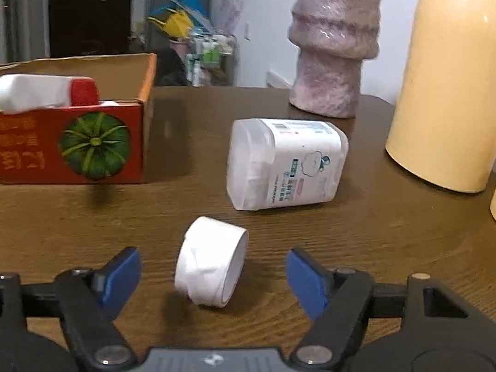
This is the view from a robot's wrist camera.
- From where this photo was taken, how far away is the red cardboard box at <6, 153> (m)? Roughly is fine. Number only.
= 0.25
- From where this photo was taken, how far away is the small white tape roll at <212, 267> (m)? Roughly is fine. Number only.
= 0.16
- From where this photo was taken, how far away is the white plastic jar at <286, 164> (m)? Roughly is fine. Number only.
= 0.24
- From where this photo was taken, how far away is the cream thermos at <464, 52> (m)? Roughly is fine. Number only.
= 0.25
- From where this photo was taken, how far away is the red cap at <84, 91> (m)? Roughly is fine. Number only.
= 0.34
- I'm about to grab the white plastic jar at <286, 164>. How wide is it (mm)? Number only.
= 93
